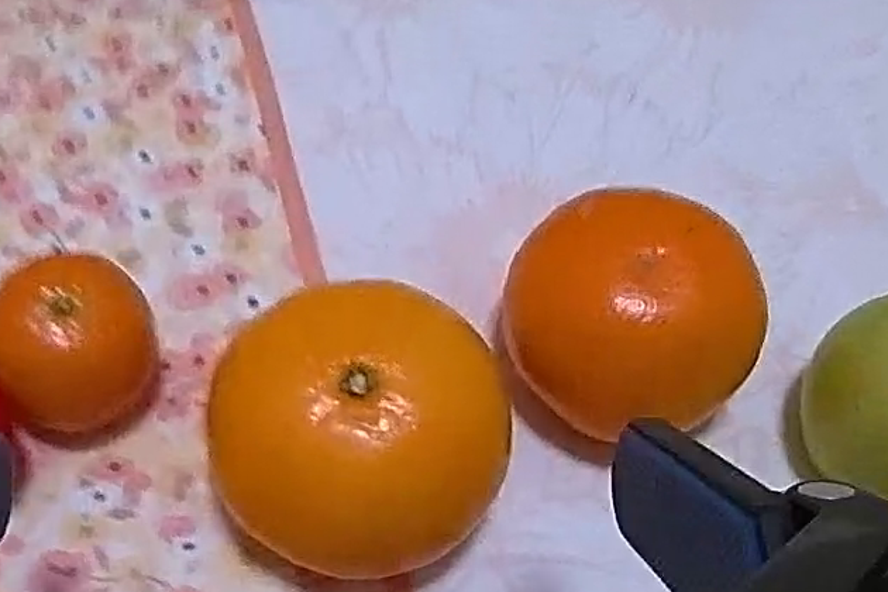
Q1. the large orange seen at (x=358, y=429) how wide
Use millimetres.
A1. 58 mm

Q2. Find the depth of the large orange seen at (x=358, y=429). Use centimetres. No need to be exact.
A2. 18 cm

